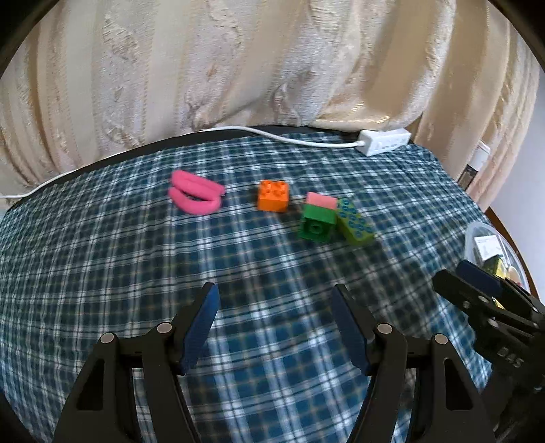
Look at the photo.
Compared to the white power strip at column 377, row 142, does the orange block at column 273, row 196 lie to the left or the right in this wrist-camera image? left
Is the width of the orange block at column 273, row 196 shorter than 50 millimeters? Yes.
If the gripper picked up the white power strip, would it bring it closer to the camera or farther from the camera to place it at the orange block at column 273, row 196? closer
